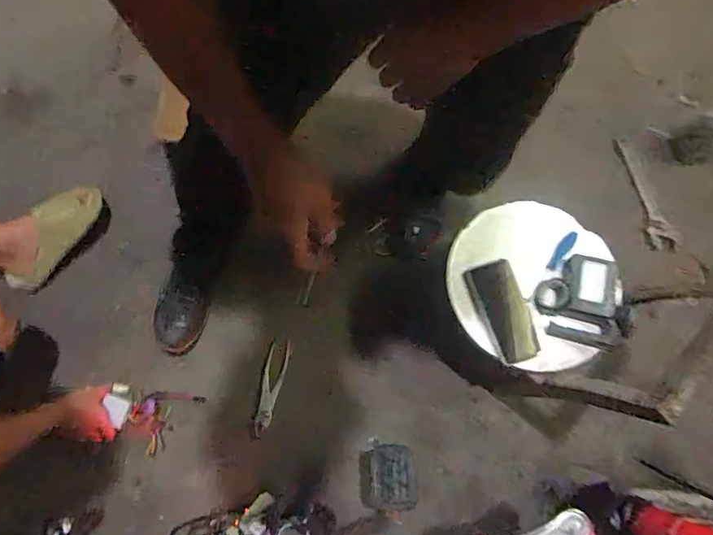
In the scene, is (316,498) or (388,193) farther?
(388,193)

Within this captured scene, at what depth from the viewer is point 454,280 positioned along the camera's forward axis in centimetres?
85.2

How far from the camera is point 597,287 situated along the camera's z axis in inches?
32.88

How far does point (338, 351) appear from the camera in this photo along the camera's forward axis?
103.3cm

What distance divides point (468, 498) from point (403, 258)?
48.7 centimetres

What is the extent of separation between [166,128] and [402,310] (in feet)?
1.953

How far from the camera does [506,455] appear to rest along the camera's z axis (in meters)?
1.009

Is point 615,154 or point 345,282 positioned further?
point 615,154

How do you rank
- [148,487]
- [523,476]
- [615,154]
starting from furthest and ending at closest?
[615,154] → [523,476] → [148,487]

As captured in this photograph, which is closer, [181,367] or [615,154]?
[181,367]

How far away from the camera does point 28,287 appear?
2.959ft

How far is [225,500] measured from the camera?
2.892 feet

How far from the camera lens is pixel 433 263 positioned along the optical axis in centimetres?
110.8

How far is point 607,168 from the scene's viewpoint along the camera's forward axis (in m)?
1.255

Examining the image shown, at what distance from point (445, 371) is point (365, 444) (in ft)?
0.734

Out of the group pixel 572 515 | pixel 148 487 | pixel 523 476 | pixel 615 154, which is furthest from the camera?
pixel 615 154

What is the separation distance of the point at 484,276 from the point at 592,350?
0.195m

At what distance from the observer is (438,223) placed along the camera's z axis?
1.115 m

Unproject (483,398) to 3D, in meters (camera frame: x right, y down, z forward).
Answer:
(0.250, 0.264, 1.039)

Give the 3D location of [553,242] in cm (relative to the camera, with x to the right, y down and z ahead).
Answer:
(32.8, -4.2, 88.8)

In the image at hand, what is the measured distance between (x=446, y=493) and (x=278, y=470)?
32.8 cm

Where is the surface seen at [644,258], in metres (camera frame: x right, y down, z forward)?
(0.620, -0.021, 1.164)

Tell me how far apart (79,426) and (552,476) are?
0.884 metres
